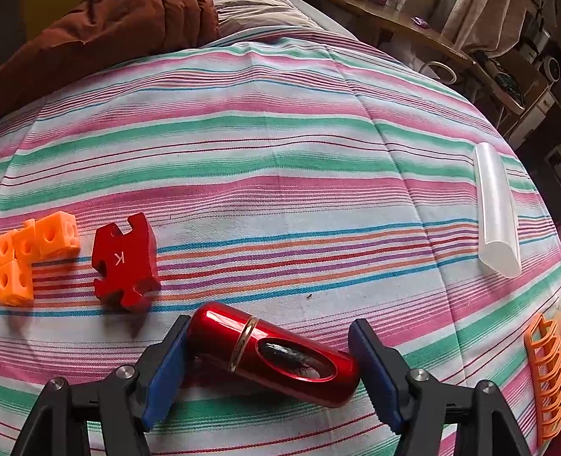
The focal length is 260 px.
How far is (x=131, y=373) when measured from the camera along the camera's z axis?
63mm

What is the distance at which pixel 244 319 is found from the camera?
0.10m

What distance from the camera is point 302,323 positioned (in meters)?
0.12

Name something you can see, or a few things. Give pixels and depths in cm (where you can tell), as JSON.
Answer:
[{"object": "striped bedsheet", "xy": [278, 145], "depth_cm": 16.8}, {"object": "translucent tube", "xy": [497, 208]}, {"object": "red metallic capsule", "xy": [273, 353], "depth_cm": 8.7}]

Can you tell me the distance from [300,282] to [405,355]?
0.228 feet

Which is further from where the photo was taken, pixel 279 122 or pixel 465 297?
pixel 279 122

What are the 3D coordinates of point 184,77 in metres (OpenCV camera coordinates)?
(-0.083, -0.135, 0.192)

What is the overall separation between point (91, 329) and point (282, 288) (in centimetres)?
9.9

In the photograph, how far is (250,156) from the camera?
160mm

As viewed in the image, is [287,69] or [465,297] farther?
[287,69]

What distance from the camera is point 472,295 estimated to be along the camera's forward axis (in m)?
0.14

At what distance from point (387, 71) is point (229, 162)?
27.2 centimetres

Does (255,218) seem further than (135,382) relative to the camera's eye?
Yes

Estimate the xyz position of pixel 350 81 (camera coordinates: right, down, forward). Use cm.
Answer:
(7.4, -15.5, 23.7)

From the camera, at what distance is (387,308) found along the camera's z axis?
0.415ft

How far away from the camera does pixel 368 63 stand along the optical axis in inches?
10.86

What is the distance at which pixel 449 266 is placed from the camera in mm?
147
